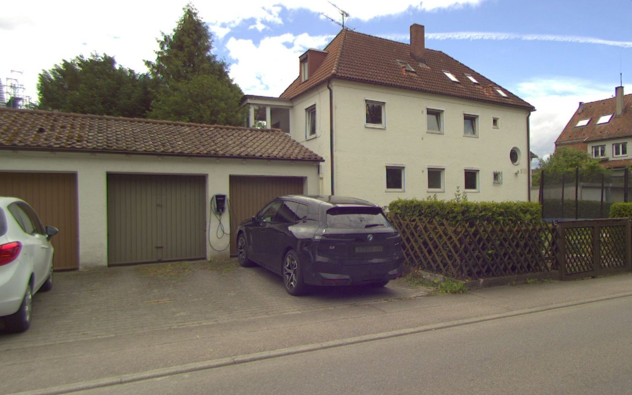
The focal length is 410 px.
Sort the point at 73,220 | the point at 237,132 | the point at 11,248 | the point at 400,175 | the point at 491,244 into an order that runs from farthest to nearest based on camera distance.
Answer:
the point at 400,175, the point at 237,132, the point at 73,220, the point at 491,244, the point at 11,248

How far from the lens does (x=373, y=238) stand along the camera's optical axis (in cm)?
692

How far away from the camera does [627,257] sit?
10.5 meters

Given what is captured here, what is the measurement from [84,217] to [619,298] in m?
10.8

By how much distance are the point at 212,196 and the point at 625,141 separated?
37.4 metres

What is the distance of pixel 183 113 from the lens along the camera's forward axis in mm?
16797

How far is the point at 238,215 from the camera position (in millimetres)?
11397

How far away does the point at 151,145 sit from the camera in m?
10.3

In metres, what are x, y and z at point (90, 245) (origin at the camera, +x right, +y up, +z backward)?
(-5.03, -1.03, -9.54)

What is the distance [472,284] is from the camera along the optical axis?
766cm

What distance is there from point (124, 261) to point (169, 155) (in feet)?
8.67

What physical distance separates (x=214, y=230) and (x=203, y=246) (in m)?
0.55

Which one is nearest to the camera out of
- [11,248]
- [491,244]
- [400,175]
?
[11,248]

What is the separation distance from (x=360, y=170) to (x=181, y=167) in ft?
31.9

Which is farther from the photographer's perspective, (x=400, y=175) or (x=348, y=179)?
(x=400, y=175)

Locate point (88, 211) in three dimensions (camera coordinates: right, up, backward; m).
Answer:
(-5.07, -0.30, -9.54)

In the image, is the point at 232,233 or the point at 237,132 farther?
the point at 237,132

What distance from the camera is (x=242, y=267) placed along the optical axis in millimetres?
9291

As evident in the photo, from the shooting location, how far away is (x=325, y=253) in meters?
6.59

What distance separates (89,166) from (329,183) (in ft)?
33.3

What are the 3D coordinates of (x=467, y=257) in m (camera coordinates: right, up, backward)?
(2.87, -1.10, -7.69)

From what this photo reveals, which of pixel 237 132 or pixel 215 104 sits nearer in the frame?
pixel 237 132

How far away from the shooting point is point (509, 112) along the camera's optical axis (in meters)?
23.3
